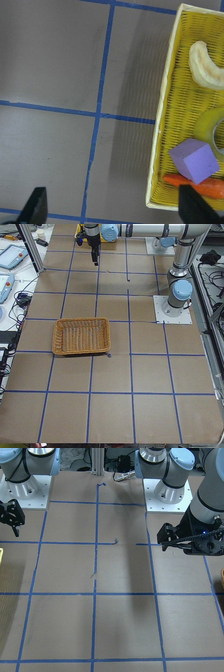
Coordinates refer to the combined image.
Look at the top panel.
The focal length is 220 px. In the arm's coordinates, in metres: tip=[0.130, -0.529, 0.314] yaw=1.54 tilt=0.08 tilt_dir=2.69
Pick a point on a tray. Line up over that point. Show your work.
Tray: at (160, 130)
Spot straight below the gripper: (96, 136)
Gap right in the image ≈ 0.121 m
Gap up in the image ≈ 0.016 m
Image right, in the arm's axes = (cos(yaw), sin(yaw)) = (cos(1.54), sin(1.54)) = (0.031, 1.000)
Image up, in the arm's axes = (-sin(yaw), cos(yaw)) = (-1.000, 0.031)
Move = gap right × image right + gap up × image up = 0.121 × (0.031, 1.000) + 0.016 × (-1.000, 0.031) = (-0.012, 0.121) m
Goal = tip + move = (0.130, -0.529) + (-0.012, 0.121) = (0.118, -0.408) m
Length of the move = √((-0.012)² + 0.121²) = 0.122 m
Already lined up (within 0.02 m)? 0.122 ≥ 0.02, so no
